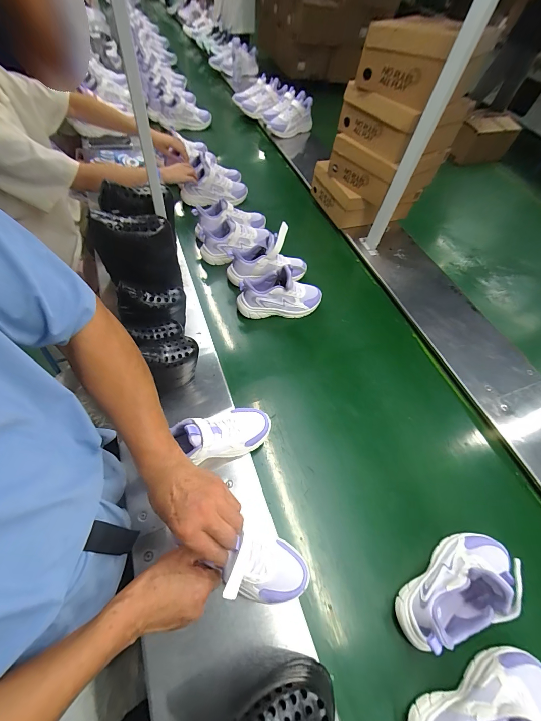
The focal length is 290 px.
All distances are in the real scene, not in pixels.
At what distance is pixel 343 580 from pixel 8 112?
4.282ft

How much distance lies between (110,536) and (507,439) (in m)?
0.822

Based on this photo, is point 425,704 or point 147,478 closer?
point 147,478

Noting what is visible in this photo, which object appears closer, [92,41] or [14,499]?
[14,499]

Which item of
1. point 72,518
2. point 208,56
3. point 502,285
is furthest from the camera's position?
point 502,285

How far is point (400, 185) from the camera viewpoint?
845 millimetres

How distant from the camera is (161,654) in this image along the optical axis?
0.427m

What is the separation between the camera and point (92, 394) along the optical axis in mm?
348

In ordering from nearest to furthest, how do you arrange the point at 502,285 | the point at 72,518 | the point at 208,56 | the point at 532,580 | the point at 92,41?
the point at 72,518
the point at 532,580
the point at 92,41
the point at 208,56
the point at 502,285

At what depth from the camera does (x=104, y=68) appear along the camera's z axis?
1.392 metres

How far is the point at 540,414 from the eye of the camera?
2.358ft

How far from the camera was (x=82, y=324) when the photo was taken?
319mm

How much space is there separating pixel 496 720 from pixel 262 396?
1.918 ft

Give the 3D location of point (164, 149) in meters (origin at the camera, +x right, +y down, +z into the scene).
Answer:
(-0.364, -0.724, 1.009)

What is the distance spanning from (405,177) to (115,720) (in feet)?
4.726

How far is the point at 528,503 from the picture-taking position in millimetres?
620

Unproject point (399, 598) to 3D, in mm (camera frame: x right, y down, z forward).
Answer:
(221, 407, 504)

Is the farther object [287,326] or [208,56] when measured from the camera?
[208,56]

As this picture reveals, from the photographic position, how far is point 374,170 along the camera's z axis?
87.5cm

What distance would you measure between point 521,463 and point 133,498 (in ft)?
2.778

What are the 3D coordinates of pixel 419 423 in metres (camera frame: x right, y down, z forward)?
(0.361, 0.153, 0.712)

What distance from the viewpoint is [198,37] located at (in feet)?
6.360

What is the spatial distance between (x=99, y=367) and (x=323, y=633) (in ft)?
1.713
